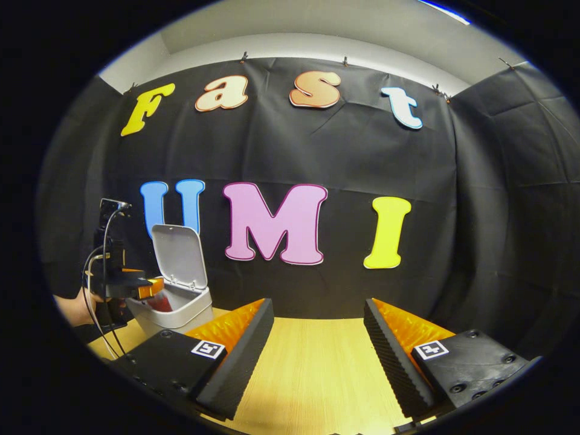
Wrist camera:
Of the spot at pixel <459, 206> and the spot at pixel <354, 360>, the lower depth value goes to the spot at pixel <354, 360>.
Of the spot at pixel <199, 322> and the spot at pixel <292, 332>, the lower depth value goes to the spot at pixel <199, 322>.
Straight-line distance, the spot at pixel <352, 231> to the spot at pixel <290, 87>: 71.4 centimetres.
The spot at pixel <344, 141> is at a depth of 61.7 centimetres.
